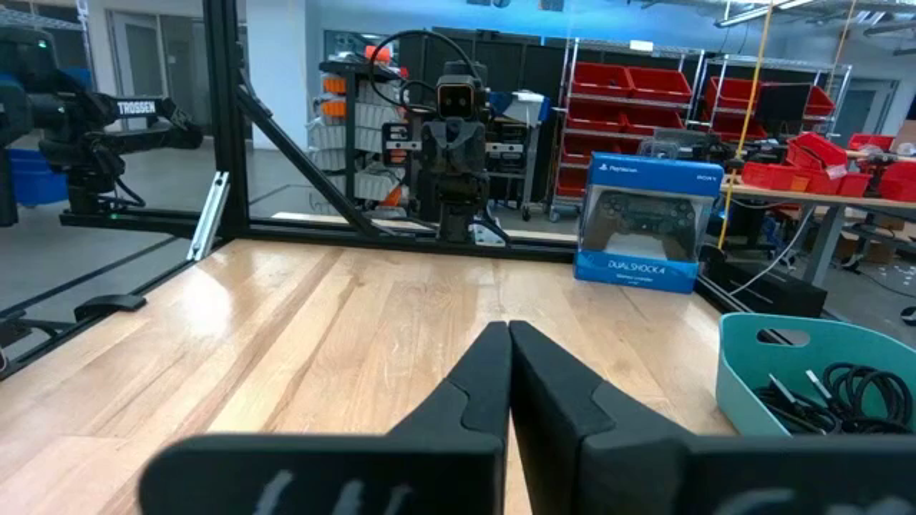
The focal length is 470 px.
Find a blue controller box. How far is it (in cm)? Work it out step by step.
Pixel: (650, 195)
Edges: (639, 285), (656, 159)
Apparent size = √((656 - 639)² + (285 - 159)²) = 127 px
Physical size ≈ 17.7 cm
Distance from the camera = focal length × physical size / apparent size = 470 × 17.7 / 127 = 65.5 cm
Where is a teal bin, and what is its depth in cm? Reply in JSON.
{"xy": [840, 342], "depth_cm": 40.3}
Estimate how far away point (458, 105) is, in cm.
58.3
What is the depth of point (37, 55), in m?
0.617
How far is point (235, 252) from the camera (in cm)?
68.1
